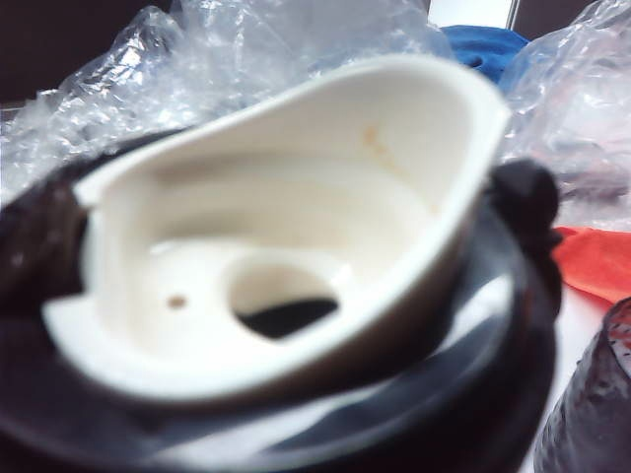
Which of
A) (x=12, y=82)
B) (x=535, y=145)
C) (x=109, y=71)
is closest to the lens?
(x=109, y=71)

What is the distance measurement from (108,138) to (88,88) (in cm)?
3.6

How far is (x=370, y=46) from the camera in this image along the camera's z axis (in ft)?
1.06

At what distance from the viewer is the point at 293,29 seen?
336mm

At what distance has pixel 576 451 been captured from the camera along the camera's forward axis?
0.627ft

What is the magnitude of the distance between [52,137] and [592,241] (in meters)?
0.41

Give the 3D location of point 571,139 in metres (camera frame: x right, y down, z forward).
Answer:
(0.224, -0.089, 0.407)

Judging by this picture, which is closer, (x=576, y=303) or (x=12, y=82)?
(x=576, y=303)

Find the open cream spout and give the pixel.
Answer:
(297, 247)

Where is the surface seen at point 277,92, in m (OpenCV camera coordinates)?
(-0.034, -0.108, 0.330)

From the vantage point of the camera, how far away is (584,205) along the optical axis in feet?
1.44

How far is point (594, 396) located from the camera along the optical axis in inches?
6.96

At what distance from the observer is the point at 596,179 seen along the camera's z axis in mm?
437

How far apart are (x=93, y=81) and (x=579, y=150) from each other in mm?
410

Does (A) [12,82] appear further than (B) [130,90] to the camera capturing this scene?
Yes

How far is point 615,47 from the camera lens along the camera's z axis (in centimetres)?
33.4

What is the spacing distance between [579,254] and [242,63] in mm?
299

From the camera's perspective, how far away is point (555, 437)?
20.5 cm
